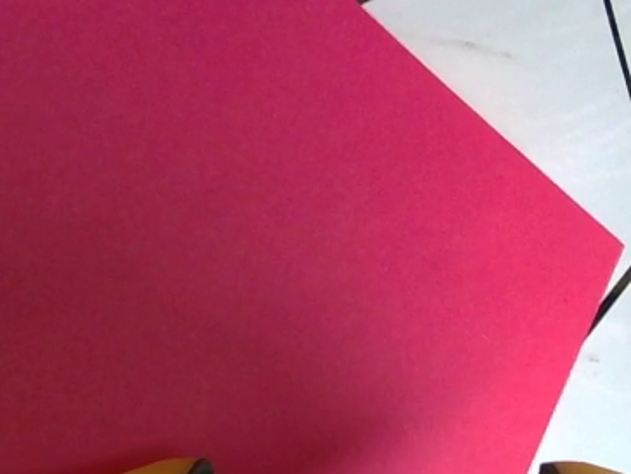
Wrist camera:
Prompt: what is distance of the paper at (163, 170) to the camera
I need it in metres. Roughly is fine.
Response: 0.10 metres

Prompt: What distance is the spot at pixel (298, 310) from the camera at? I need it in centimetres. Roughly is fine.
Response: 12 centimetres

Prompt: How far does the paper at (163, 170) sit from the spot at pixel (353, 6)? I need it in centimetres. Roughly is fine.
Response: 5 centimetres

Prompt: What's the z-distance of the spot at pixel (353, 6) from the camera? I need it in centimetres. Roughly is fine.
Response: 13 centimetres

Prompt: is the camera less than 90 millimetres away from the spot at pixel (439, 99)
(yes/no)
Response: No

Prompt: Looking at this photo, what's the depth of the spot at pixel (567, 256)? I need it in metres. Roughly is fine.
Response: 0.17 metres

